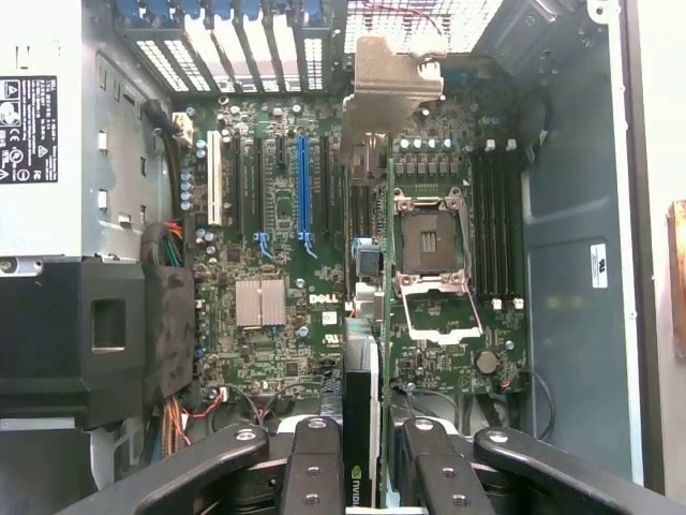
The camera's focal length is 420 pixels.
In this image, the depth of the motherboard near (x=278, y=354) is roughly 390 millimetres.
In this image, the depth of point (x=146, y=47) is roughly 311 millimetres.
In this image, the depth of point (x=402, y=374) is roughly 392 millimetres.
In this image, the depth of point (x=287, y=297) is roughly 392 millimetres.
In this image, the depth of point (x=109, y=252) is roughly 278 millimetres.
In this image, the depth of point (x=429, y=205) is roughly 398 millimetres.
